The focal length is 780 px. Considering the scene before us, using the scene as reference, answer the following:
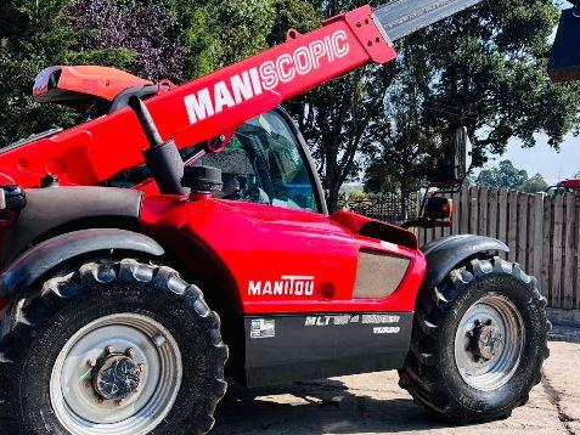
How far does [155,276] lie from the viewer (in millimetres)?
3915

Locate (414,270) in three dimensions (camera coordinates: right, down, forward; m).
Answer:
(0.79, 0.34, 4.96)

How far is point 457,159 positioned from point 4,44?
429 inches

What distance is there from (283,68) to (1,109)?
1314 centimetres

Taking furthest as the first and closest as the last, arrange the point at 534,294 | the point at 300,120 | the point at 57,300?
the point at 300,120
the point at 534,294
the point at 57,300

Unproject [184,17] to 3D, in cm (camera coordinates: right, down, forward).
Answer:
(-286, -543, 2134)

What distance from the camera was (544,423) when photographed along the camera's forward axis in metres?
5.14

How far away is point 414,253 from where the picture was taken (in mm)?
5040

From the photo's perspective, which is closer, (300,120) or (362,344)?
(362,344)

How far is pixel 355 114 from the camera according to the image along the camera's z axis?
1283 inches

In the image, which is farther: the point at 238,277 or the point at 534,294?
the point at 534,294

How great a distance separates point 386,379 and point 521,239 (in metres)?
4.96

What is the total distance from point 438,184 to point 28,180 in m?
4.24

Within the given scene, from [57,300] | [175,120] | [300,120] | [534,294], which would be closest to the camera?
[57,300]

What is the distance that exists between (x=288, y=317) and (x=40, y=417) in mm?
1418

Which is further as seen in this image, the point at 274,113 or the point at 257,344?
the point at 274,113

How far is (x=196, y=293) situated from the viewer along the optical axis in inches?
159

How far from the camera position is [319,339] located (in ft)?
15.0

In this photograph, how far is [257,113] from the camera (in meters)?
4.77

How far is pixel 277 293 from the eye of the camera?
173 inches

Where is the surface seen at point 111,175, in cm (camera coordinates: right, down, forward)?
(-99, -23, 442)

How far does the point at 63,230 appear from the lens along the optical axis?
4.19 m

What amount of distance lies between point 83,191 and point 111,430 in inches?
48.1
